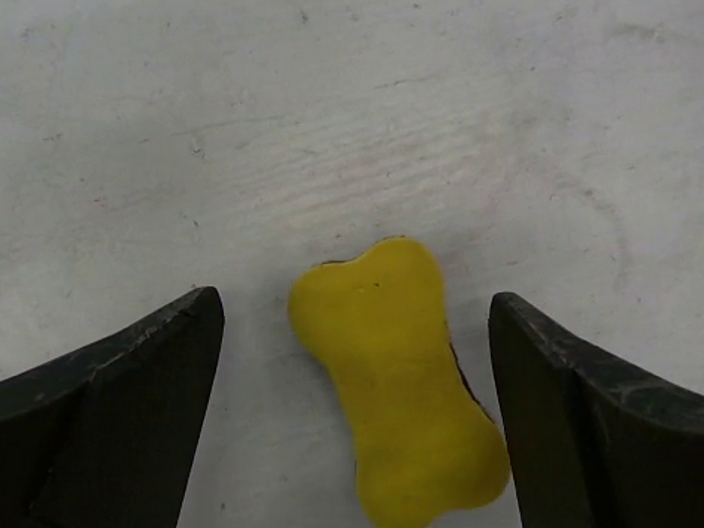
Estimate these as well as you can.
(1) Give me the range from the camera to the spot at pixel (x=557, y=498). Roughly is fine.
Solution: 95mm.
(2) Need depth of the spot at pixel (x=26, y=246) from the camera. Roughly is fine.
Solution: 167mm.
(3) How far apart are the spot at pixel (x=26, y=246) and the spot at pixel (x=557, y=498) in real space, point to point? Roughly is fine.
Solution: 151mm.
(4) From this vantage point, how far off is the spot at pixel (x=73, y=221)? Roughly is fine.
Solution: 166mm.
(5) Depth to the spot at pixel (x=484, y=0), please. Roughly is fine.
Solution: 161mm.
